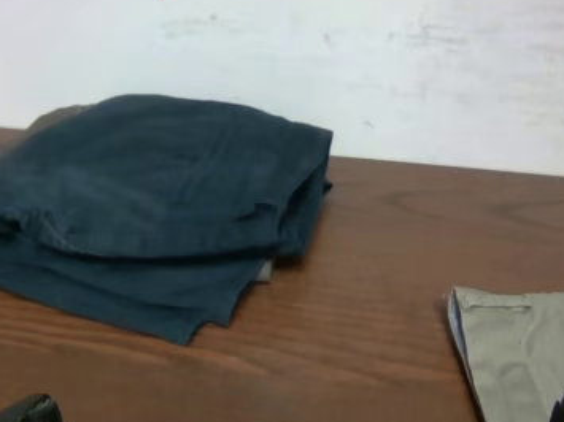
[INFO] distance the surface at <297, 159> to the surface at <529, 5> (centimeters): 29
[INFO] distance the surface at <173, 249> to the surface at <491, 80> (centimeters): 39
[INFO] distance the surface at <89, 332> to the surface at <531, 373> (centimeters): 29
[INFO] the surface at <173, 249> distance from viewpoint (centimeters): 37
